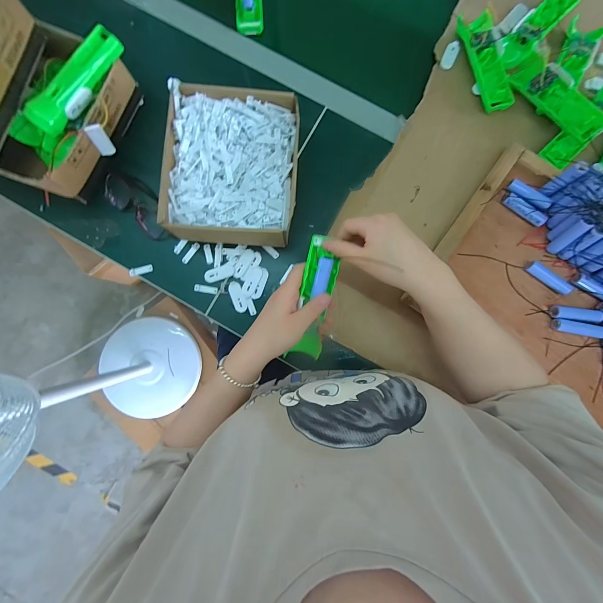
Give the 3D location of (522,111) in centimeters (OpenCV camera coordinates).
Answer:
(35.7, -30.7, 46.6)

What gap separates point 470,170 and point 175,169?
451mm

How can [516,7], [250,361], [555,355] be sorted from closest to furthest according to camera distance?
[250,361], [555,355], [516,7]

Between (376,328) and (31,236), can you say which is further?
(31,236)

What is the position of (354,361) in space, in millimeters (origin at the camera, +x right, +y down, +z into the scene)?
(84, 95, 458)

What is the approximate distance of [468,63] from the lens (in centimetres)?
47.2

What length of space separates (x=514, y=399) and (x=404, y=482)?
0.633ft

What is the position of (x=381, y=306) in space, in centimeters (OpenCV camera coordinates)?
(12.6, 0.7, 45.6)

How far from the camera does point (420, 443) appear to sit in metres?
0.231

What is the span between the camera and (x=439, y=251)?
0.440 metres

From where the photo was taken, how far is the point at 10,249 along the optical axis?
48.60 inches

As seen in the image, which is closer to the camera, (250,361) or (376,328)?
(250,361)

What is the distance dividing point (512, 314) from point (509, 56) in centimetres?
42.0

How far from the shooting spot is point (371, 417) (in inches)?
10.36

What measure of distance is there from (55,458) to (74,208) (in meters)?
1.215

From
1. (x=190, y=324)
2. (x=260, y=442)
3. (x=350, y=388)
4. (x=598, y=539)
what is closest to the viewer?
(x=598, y=539)

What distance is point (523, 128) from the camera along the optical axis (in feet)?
1.522

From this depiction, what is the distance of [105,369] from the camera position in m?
1.054

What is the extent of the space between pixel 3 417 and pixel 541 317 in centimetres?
75.7

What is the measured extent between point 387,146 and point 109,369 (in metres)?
1.132

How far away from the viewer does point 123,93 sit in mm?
436

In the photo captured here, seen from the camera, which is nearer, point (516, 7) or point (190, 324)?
point (516, 7)

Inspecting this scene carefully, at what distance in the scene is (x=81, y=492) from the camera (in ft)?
3.749
